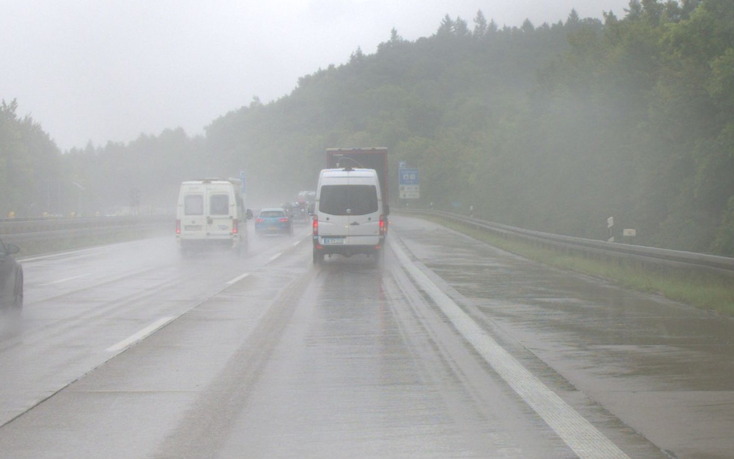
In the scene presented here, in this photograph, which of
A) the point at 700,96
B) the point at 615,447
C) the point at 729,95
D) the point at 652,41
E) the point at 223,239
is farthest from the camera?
the point at 652,41

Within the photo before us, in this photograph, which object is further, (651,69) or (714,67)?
(651,69)

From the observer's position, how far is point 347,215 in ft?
158

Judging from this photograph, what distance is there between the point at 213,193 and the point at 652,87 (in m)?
17.2

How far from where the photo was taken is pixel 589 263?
43.5 metres

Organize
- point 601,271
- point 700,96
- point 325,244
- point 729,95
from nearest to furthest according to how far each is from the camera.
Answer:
point 601,271 → point 729,95 → point 325,244 → point 700,96

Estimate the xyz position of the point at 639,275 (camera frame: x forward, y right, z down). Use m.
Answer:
(35.06, 5.28, 0.90)

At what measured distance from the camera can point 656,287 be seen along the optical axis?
32.4 meters

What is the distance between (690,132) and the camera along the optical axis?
53.1 meters

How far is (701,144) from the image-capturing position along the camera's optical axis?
5363 cm

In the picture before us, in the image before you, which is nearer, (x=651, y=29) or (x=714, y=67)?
(x=714, y=67)

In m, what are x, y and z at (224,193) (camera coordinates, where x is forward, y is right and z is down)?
(55.52, -4.38, -1.12)

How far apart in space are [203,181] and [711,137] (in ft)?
50.4

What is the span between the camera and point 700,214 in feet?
177

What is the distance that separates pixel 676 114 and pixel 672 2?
23002 millimetres

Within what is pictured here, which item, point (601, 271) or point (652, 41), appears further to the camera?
point (652, 41)

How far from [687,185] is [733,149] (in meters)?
7.71

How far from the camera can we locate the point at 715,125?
5013 centimetres

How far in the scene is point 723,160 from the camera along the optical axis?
48852 millimetres

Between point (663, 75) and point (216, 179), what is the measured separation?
17234 millimetres

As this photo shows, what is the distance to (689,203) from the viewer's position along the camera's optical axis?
53.8 meters

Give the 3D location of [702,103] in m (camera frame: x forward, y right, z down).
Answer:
(52.24, 9.68, -3.61)

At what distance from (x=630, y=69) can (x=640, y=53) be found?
2.25 feet
